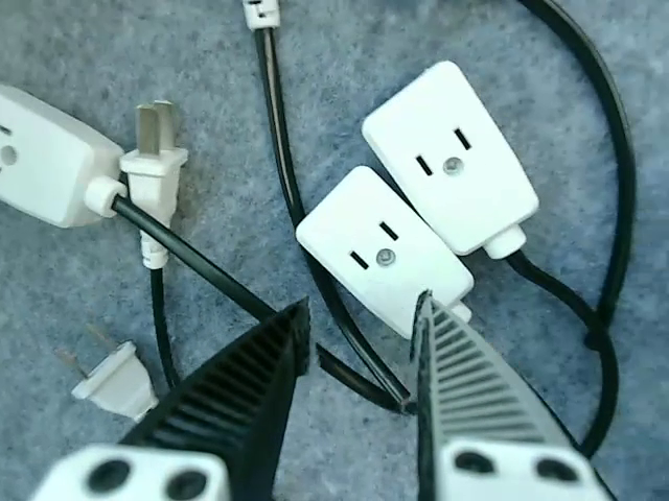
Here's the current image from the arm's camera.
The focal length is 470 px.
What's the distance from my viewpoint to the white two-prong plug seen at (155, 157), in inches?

6.6 in.

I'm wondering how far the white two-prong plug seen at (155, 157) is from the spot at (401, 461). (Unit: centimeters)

14.7 cm.

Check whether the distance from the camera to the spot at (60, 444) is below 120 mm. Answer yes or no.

No.

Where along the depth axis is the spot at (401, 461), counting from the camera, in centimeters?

18.4 cm.

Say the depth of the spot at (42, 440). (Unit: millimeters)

205 mm.

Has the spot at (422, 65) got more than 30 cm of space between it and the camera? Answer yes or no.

No.

